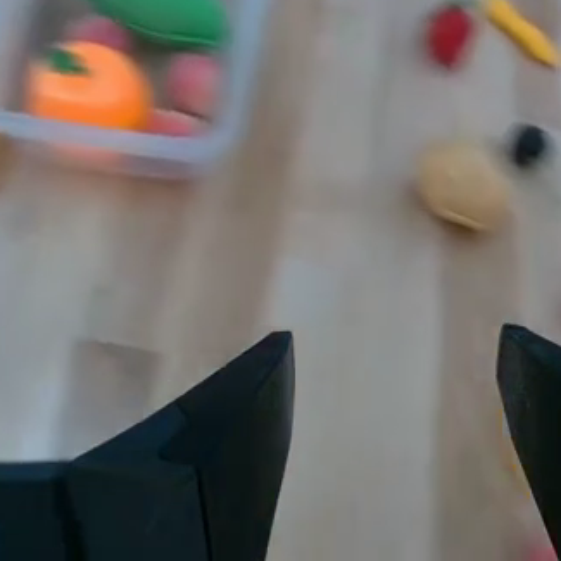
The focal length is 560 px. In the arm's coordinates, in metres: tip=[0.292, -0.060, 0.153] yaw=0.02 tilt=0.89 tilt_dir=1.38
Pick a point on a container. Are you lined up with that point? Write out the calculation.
Container: at (35, 0)
Spot straight below the gripper: (277, 473)
Error right in the picture: about -0.142 m
Error up in the picture: about 0.216 m
Picture right, in the arm's axes = (cos(yaw), sin(yaw)) = (cos(0.02), sin(0.02)) = (1.000, 0.020)
Picture up, in the arm's axes = (-sin(yaw), cos(yaw)) = (-0.020, 1.000)
Move = error right * picture right + error up * picture up = -0.142 * (1.000, 0.020) + 0.216 * (-0.020, 1.000) = (-0.146, 0.213) m
Target = tip + move = (0.292, -0.060) + (-0.146, 0.213) = (0.146, 0.153) m
Distance to move = sqrt((-0.146)^2 + 0.213^2) = 0.258 m
Lined up (within 0.02 m)? 0.258 >= 0.02, so no
